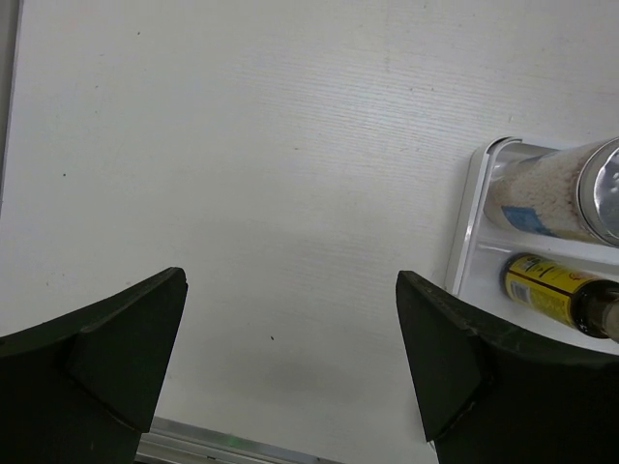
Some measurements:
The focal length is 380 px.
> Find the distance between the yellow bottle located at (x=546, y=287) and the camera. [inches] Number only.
10.3
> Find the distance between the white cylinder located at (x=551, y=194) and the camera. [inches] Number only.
8.6
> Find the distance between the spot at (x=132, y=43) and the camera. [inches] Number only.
14.6
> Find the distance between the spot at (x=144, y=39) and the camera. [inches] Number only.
14.6
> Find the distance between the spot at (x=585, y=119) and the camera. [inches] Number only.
12.8
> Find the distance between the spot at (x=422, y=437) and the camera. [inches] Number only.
14.2
